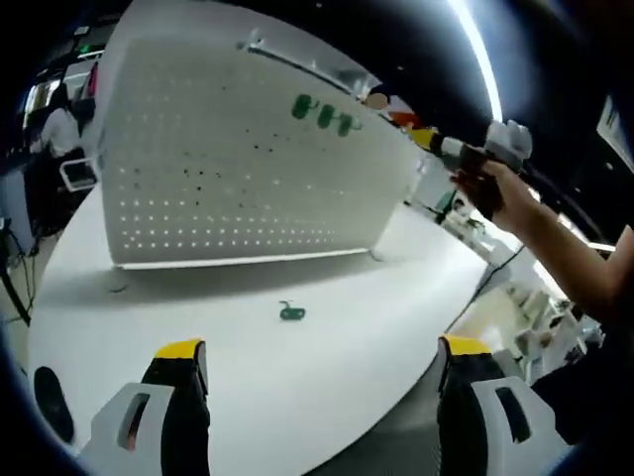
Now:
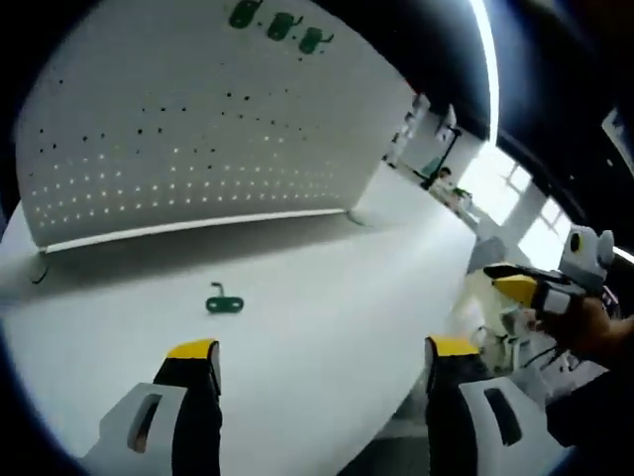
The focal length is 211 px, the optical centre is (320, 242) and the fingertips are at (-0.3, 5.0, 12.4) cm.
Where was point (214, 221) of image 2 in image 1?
[266, 258]
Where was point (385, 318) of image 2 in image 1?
[405, 329]
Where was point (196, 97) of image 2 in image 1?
[261, 165]
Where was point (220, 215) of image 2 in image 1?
[271, 254]
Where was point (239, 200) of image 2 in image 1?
[286, 243]
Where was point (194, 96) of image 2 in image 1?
[259, 165]
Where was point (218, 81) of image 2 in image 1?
[276, 155]
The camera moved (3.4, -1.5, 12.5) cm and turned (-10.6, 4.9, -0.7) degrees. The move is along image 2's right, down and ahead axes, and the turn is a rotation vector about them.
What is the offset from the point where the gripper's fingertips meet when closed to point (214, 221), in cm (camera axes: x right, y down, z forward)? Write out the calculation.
In image 1: (266, 258)
Lens distortion: too large to triangulate
Estimated depth ~ 31.4 cm
Right of the camera ~ -17.3 cm
Down from the camera ~ -3.5 cm
Offset = (right, down, depth) - fingertips = (-17.3, -3.5, 31.4) - (-0.3, 5.0, 12.4) = (-17.0, -8.5, 19.0) cm
Between the fingers? no
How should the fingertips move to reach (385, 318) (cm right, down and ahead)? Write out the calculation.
In image 1: (405, 329)
Lens distortion: too large to triangulate
Estimated depth ~ 31.2 cm
Right of the camera ~ 10.5 cm
Down from the camera ~ 12.2 cm
Offset = (right, down, depth) - fingertips = (10.5, 12.2, 31.2) - (-0.3, 5.0, 12.4) = (10.8, 7.2, 18.8) cm
Between the fingers? no
